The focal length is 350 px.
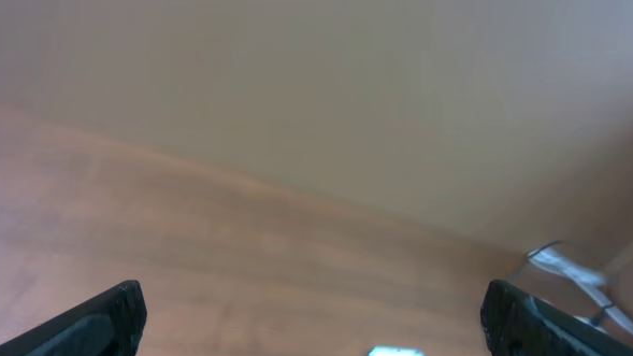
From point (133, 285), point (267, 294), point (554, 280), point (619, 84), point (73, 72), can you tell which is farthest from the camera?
point (554, 280)

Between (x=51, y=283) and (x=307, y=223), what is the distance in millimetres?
333

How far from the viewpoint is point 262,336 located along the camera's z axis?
34.2 centimetres

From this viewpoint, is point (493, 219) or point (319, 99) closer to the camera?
point (319, 99)

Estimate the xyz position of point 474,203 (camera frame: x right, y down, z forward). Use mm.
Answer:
(326, 53, 717)

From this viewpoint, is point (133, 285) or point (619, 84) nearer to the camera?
point (133, 285)

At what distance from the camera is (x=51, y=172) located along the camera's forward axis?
411 mm

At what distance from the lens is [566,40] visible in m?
0.566

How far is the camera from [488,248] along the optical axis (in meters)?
0.763

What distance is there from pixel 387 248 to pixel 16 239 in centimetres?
48.0

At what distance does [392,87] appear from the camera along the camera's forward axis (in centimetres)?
56.2

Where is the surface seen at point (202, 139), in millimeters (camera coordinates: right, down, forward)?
(-182, -62, 557)

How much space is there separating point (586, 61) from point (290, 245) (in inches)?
23.21

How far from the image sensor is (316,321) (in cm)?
38.7

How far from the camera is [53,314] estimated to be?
278mm

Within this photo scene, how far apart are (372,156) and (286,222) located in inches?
7.93

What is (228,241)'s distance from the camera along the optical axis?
438 millimetres

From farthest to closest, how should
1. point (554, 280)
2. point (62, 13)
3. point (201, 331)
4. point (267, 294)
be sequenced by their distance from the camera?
point (554, 280) > point (62, 13) > point (267, 294) > point (201, 331)

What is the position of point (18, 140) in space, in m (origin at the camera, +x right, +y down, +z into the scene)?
(-0.377, -0.048, 0.436)

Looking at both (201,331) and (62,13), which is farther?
(62,13)

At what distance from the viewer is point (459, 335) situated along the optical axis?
46.8 centimetres

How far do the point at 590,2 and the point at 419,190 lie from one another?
40.3 centimetres

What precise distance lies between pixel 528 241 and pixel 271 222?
632 mm
